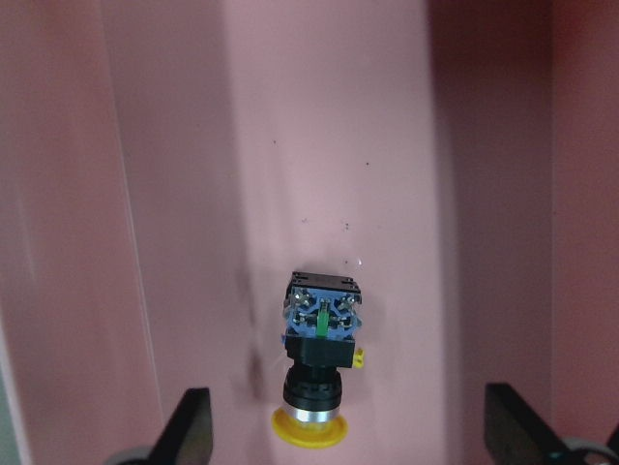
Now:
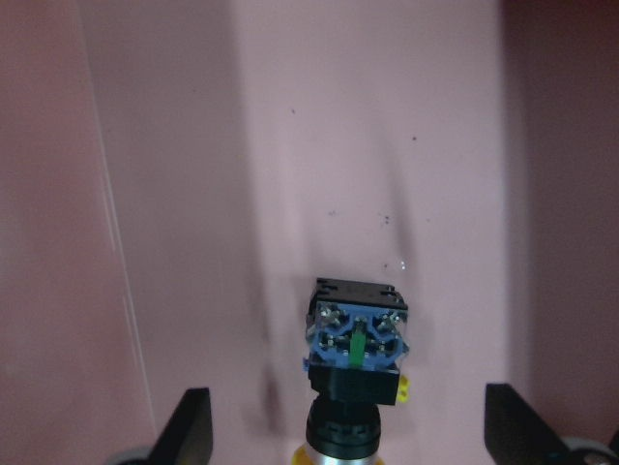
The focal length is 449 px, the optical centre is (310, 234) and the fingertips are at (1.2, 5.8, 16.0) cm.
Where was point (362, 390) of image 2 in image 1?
[326, 356]
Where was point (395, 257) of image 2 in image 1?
[353, 255]
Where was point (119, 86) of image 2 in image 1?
[138, 121]
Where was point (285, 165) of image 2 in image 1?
[268, 183]
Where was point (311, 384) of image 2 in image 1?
[287, 353]
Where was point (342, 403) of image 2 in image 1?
[311, 367]
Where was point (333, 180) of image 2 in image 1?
[305, 195]
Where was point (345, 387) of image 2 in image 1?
[313, 354]
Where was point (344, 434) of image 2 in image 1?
[313, 391]
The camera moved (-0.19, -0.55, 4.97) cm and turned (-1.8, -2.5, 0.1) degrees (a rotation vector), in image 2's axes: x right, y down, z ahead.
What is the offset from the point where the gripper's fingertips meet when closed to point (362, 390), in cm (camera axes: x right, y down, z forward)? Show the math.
Match in image 1: (326, 356)
Lens distortion: small
With the camera's turn undone = (326, 356) rotated by (1.8, 2.5, -0.1) degrees = (346, 341)
Shift in y = 341 − 390 = -49 px
Pixels from centre = 341 − 234 = 107 px
Depth = (focal length × move down − pixels from centre × move ahead) ÷ shift = (449 × (-0.55) − 107 × 4.97) ÷ (-49) = (-246.95 − 531.79) ÷ (-49) = -778.74 ÷ (-49) = 15.9 cm
Right of the camera = (x − centre x) × depth ÷ focal length = (362 − 310) × 15.9 ÷ 449 = 1.8 cm
Down from the camera = (y − centre y) × depth ÷ focal length = (390 − 234) × 15.9 ÷ 449 = 5.5 cm
Offset = (right, down, depth) − fingertips = (1.8, 5.5, 15.9) − (1.2, 5.8, 16.0) = (0.6, -0.3, -0.1) cm
Between the fingers? yes
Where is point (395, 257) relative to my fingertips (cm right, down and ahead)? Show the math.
Match in image 1: (353, 255)
Lens distortion: small
With the camera's turn undone = (353, 255) rotated by (1.8, 2.5, -0.1) degrees = (373, 241)
Shift in x = 373 − 395 = -22 px
Pixels from centre = 373 − 310 = 63 px
Depth = (focal length × move right − pixels from centre × move ahead) ÷ shift = (449 × (-0.19) − 63 × 4.97) ÷ (-22) = (-85.31 − 313.11) ÷ (-22) = -398.42 ÷ (-22) = 18.1 cm
Right of the camera = (x − centre x) × depth ÷ focal length = (395 − 310) × 18.1 ÷ 449 = 3.4 cm
Down from the camera = (y − centre y) × depth ÷ focal length = (257 − 234) × 18.1 ÷ 449 = 0.9 cm
Offset = (right, down, depth) − fingertips = (3.4, 0.9, 18.1) − (1.2, 5.8, 16.0) = (2.2, -4.9, 2.1) cm
Between the fingers? no
